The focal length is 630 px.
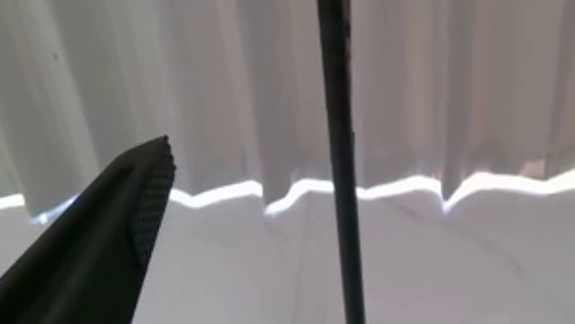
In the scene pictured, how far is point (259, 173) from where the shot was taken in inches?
51.78

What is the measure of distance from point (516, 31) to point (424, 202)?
409mm

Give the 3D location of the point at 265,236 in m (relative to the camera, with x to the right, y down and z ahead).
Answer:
(-0.041, 0.157, 1.319)

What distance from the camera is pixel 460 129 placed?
1229mm

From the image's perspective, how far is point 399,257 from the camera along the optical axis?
4.039 ft

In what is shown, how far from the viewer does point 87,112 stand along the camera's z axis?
1302mm

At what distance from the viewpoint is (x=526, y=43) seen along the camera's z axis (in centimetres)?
114.9

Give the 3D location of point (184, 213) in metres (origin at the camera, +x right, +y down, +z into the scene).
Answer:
(-0.216, 0.113, 1.386)

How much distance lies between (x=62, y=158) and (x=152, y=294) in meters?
0.372

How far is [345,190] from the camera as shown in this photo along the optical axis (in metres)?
0.629

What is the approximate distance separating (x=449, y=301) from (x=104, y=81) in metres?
0.794

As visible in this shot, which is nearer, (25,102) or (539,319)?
(539,319)

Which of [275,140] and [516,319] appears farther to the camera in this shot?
[275,140]

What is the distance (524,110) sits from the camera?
121.9cm

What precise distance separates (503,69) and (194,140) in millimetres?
640

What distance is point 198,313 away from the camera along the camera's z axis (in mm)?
1162

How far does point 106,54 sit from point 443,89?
0.659 metres

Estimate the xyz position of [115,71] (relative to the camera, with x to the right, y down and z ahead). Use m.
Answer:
(-0.331, -0.176, 1.272)

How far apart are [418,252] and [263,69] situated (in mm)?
476

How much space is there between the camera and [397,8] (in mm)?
1141
